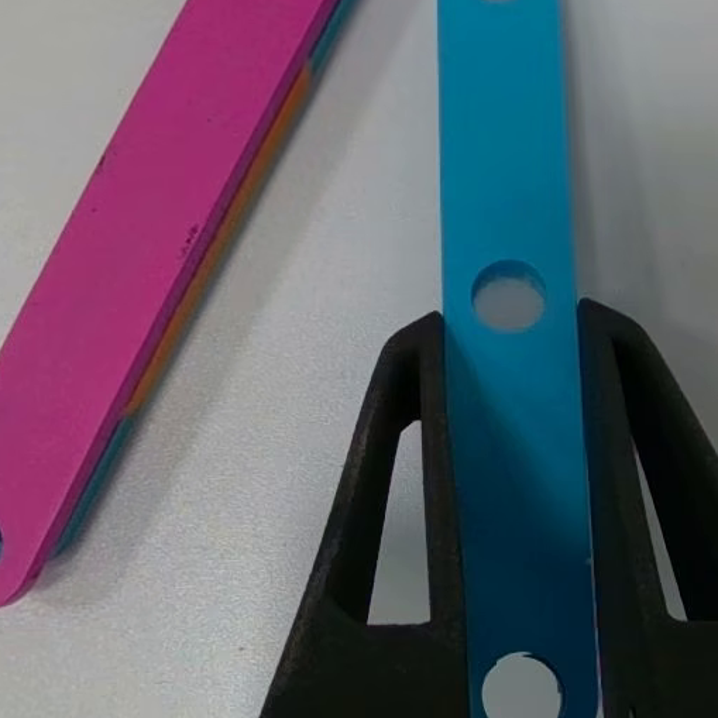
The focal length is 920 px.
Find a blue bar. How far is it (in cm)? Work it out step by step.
Position in the image: (497, 129)
Edge pixels: (446, 351), (577, 344)
Apparent span = sqrt((577 - 446)^2 + (351 - 344)^2) = 131 px
True span: about 1.7 cm
Distance from the camera = focal length * true span / apparent span = 920 * 1.7 / 131 = 11.9 cm
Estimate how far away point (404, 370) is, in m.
0.12
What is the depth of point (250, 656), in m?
0.13
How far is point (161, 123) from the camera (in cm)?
13.4
